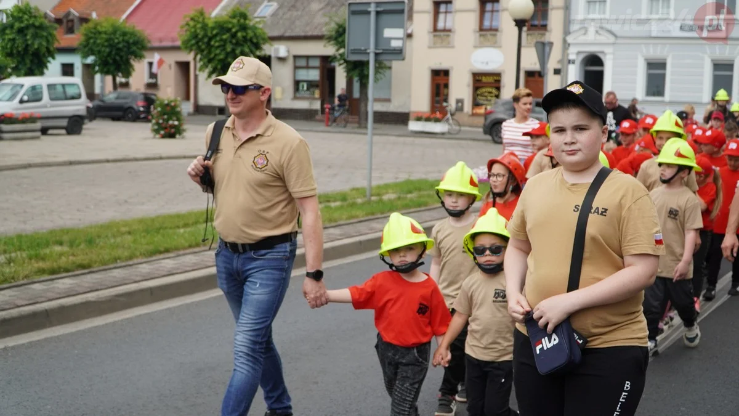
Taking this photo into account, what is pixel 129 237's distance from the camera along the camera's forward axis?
33.1 feet

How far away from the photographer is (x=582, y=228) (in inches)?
120

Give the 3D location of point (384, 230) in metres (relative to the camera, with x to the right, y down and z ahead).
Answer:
(0.08, 0.12, 4.62)

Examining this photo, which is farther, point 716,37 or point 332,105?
point 332,105

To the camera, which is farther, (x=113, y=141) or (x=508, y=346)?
(x=113, y=141)

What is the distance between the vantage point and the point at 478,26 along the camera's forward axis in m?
44.3

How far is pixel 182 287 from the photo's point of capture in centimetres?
834

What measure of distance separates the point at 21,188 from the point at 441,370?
10.4 metres

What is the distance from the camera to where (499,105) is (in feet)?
111

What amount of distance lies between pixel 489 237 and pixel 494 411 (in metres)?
0.92

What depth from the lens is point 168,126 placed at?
28125 mm

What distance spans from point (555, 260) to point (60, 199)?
38.5 ft

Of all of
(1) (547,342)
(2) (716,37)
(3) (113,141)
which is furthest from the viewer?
(2) (716,37)

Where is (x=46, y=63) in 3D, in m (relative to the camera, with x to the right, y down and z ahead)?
(-15.43, -6.92, 42.66)

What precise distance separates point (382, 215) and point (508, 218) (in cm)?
706

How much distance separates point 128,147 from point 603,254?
74.3ft

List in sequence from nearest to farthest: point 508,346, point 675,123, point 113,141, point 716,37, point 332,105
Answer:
point 508,346 → point 675,123 → point 113,141 → point 716,37 → point 332,105

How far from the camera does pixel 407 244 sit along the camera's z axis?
14.7ft

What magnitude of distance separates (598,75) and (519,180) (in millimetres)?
38017

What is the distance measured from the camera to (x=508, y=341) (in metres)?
4.75

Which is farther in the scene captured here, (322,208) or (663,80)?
(663,80)

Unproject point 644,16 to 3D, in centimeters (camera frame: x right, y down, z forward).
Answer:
(1229, -856, 3991)

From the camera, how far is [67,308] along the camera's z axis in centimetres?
722
